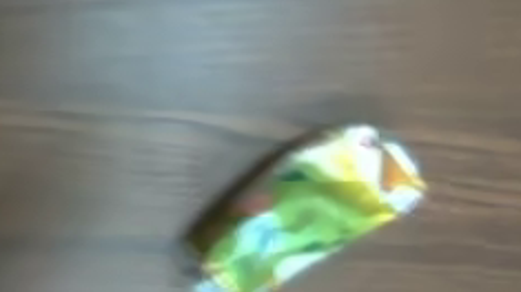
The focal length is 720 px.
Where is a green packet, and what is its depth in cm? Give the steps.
Position in the image: (338, 186)
Endpoints: (200, 271), (401, 146)
Apparent size = √((401 - 200)² + (271 - 146)²) = 237 px
Real size ≈ 13.0 cm
Depth = focal length · real size / apparent size = 720 · 13.0 / 237 = 39.5 cm
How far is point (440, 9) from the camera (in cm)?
44.0
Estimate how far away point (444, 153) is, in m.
0.45
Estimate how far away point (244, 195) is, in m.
0.39
